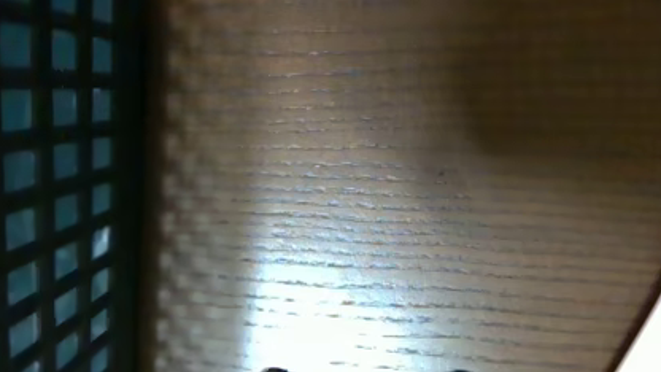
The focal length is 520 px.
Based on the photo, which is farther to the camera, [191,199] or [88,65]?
[191,199]

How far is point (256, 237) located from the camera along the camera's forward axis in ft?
0.522

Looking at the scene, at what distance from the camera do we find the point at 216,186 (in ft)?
0.521

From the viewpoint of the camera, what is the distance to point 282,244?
0.158 metres

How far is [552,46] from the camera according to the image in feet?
0.440

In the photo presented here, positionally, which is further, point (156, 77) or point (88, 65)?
point (156, 77)

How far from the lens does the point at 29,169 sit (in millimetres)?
114

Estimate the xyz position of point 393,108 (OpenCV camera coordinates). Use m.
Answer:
(0.018, -0.021, 0.145)

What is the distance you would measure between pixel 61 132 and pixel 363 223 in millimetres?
80

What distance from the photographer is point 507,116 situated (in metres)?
0.139

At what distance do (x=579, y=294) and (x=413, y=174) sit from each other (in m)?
0.059

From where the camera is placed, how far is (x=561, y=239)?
0.141 m

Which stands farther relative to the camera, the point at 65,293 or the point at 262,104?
the point at 262,104

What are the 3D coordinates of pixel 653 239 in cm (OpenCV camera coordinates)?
(9.0, 1.5, 13.6)

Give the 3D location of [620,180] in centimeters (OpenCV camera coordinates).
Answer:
(7.9, -0.2, 13.6)

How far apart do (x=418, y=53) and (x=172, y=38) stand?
0.231ft

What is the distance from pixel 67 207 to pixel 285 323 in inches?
2.79

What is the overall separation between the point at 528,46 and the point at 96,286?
0.434 feet

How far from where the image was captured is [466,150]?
143 mm

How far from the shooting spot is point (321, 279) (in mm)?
157

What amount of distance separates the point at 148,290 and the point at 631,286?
14.7 cm
